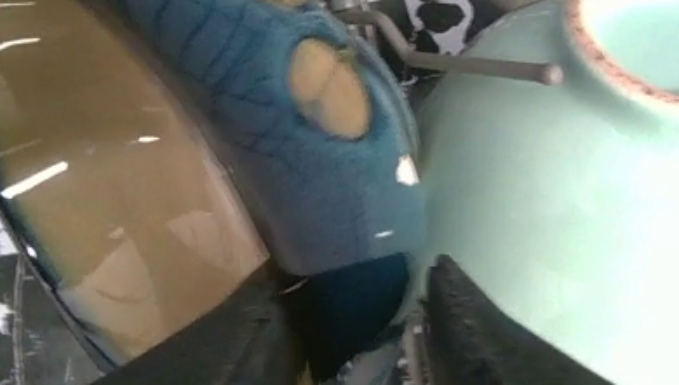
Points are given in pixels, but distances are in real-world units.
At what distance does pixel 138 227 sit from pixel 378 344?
66mm

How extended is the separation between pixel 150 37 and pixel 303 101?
0.03 meters

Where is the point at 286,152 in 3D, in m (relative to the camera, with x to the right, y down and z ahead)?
(-0.008, -0.006, 0.118)

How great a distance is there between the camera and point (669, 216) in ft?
0.48

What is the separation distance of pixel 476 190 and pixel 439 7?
4.65 inches

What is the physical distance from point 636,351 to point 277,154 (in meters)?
0.09

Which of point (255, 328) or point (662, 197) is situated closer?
point (255, 328)

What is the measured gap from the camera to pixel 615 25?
15.3 centimetres

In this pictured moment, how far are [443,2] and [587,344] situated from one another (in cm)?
14.5

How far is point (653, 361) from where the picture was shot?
0.15m

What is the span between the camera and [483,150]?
161mm

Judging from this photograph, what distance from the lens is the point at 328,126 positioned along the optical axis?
12.2cm

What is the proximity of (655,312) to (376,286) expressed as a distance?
6.3 cm

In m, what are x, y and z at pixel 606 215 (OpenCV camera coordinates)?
(0.053, 0.004, 0.147)

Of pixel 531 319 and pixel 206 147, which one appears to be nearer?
pixel 206 147

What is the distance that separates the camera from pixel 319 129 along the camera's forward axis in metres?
0.12

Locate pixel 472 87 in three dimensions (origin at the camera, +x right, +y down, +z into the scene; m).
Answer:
(0.030, -0.024, 0.168)

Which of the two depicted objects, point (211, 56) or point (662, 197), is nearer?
point (211, 56)

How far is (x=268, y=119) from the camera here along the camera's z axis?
11.7 cm

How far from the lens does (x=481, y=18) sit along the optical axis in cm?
26.3

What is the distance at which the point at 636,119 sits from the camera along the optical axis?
143 mm
